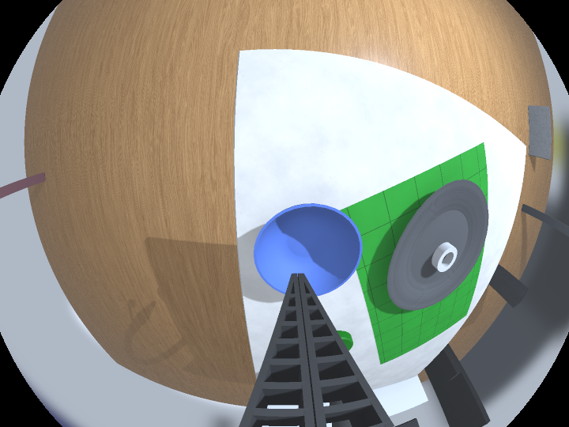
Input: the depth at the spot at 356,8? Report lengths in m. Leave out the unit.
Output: 0.633
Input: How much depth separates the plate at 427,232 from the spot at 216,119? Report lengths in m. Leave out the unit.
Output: 0.656
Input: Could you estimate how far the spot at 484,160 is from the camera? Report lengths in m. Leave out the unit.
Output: 0.208
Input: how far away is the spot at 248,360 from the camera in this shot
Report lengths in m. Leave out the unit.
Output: 1.646
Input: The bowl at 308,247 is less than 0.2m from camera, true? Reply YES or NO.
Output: NO
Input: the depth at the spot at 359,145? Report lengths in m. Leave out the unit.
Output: 0.215
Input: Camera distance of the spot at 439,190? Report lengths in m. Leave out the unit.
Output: 0.211
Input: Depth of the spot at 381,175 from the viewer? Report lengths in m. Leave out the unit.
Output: 0.227
